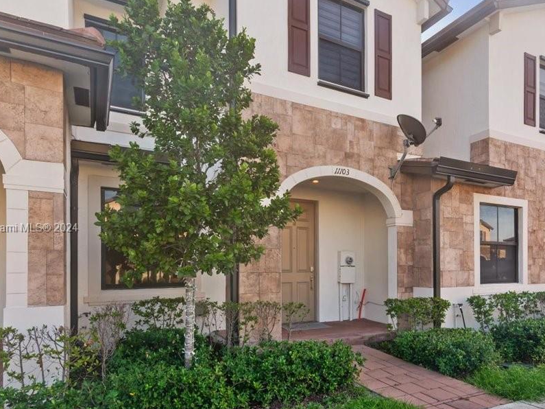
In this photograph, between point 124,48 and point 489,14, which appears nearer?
point 124,48

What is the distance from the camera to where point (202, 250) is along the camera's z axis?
4.16m

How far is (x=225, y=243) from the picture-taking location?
4.24 meters

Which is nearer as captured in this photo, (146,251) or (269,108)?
(146,251)

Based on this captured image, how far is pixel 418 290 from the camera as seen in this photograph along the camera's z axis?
7119 mm

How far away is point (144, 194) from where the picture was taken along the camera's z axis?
158 inches

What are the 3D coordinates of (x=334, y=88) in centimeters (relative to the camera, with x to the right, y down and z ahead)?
(108, -197, 700)

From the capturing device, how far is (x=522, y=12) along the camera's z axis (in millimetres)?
8658

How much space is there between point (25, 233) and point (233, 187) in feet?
7.06

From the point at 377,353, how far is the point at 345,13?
594 cm

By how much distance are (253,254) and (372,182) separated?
11.3ft

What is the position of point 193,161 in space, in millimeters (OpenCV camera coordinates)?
(-793, -434, 4396)

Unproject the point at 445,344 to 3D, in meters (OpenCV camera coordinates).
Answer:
(2.37, 1.92, 5.21)

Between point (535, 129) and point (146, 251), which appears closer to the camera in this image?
point (146, 251)

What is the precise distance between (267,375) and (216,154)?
2.32 metres

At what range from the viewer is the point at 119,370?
439 cm

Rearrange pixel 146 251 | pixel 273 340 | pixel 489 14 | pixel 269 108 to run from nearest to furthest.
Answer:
pixel 146 251 < pixel 273 340 < pixel 269 108 < pixel 489 14

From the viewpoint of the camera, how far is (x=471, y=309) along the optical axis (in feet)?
23.8

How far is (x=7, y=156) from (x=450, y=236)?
6.60 m

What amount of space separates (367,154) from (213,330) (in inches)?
153

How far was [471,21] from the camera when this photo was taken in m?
8.29

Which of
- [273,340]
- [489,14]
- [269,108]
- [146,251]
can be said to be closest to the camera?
[146,251]

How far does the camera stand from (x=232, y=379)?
403cm
